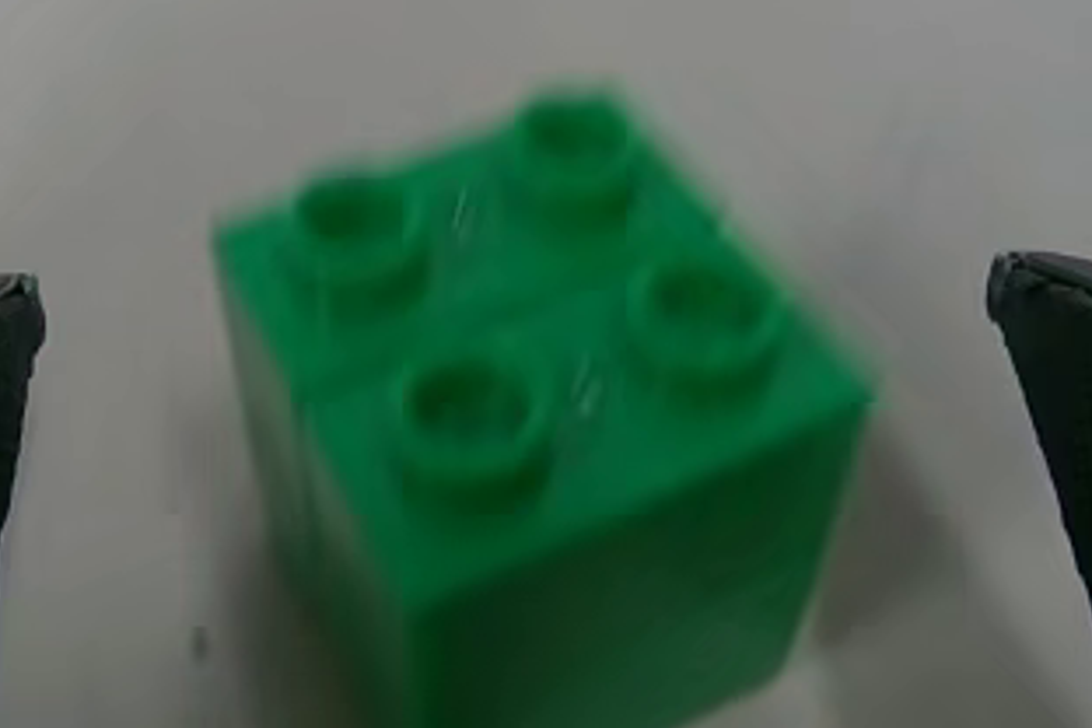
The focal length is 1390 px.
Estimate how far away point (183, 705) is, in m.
0.109
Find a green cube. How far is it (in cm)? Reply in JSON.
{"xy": [537, 449], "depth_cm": 8.5}
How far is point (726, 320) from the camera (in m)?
0.096
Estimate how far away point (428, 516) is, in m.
0.086
